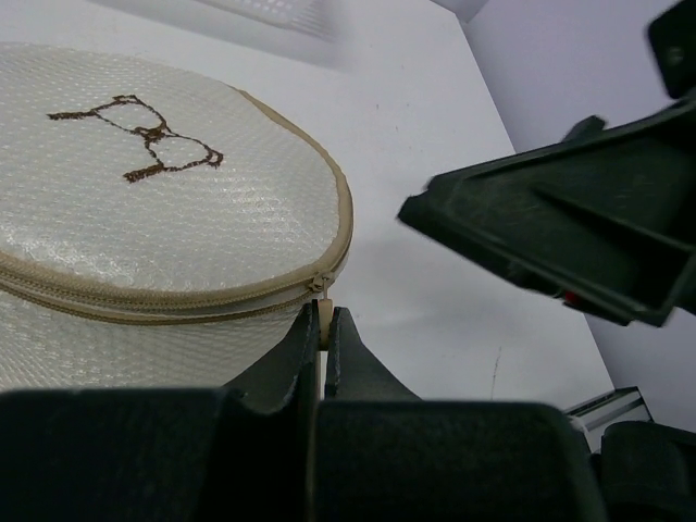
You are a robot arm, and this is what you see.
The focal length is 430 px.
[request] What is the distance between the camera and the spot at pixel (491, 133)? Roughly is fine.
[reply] approximately 67 centimeters
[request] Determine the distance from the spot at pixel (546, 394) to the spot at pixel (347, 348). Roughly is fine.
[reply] approximately 47 centimeters
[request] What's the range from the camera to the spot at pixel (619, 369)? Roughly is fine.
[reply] approximately 61 centimeters
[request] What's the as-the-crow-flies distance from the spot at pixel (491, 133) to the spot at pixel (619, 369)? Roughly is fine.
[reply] approximately 40 centimeters
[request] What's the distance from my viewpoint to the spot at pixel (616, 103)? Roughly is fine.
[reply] approximately 61 centimeters
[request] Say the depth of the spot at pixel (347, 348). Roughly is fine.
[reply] approximately 10 centimeters
